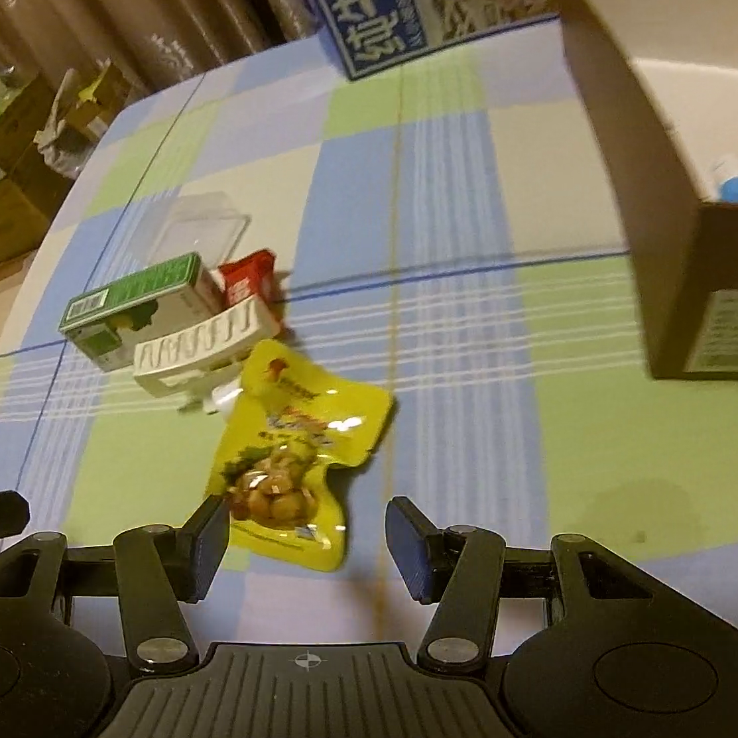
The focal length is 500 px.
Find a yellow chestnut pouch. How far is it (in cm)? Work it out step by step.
Location: (299, 419)
Edges: (264, 554), (322, 369)
Size in pixels = sqrt((322 - 264)^2 + (554 - 369)^2) = 194 px
Actual size: about 10.4 cm
Distance = focal length * actual size / size in pixels = 500 * 10.4 / 194 = 26.8 cm
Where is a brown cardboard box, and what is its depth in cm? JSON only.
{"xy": [664, 77], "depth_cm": 28.7}
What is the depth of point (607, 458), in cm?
19.9
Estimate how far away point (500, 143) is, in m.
0.32
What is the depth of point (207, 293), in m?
0.31
